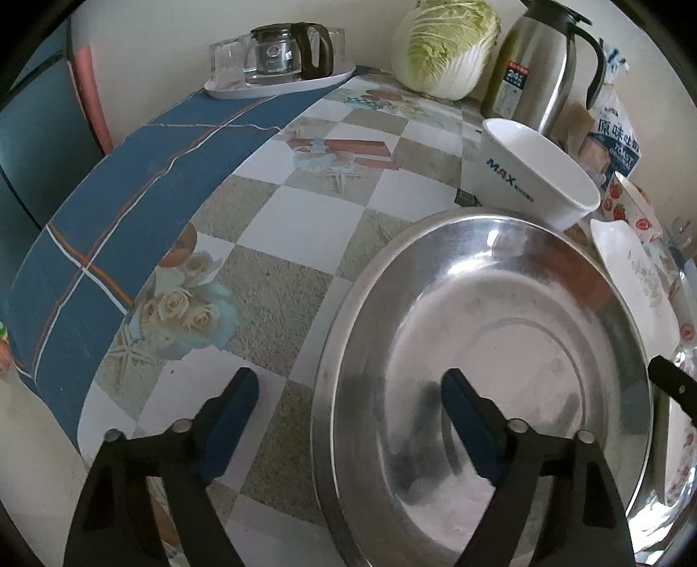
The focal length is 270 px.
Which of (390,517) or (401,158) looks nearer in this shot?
(390,517)

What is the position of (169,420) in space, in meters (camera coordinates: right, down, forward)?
(-0.090, 0.061, 0.103)

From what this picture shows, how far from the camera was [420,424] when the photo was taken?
0.11m

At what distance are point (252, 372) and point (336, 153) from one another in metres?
0.19

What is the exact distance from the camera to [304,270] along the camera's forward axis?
0.15m

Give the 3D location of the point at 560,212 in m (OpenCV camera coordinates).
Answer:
(0.142, -0.058, 0.129)

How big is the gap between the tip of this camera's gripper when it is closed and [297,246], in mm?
77

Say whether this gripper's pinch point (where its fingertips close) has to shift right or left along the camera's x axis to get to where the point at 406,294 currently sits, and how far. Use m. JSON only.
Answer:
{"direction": "right", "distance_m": 0.030}

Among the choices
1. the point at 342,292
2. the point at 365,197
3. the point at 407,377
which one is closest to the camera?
the point at 407,377

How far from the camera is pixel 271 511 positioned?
8.9 cm

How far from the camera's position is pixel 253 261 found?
0.15 metres

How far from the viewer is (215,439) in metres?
0.07

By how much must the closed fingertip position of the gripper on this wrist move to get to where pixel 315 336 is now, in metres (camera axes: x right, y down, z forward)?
(-0.016, -0.017, 0.001)

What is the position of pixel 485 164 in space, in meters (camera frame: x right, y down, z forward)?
(0.102, -0.101, 0.161)

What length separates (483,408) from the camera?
79mm

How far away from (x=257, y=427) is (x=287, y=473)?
0.084 feet

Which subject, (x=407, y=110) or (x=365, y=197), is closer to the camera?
(x=365, y=197)

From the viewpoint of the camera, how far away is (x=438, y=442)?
0.355 feet

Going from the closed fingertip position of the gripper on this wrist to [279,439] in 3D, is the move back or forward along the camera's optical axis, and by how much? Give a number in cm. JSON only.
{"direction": "back", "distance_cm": 2.4}

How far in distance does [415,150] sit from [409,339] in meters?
0.19

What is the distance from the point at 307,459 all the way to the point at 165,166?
0.929ft

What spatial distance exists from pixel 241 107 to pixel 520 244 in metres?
0.36

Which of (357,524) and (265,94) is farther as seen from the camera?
(265,94)

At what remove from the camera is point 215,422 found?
72mm

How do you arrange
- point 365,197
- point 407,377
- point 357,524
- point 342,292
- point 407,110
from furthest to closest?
point 407,110 > point 365,197 > point 342,292 > point 407,377 > point 357,524

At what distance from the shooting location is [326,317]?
136mm

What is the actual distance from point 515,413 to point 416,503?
0.07 metres
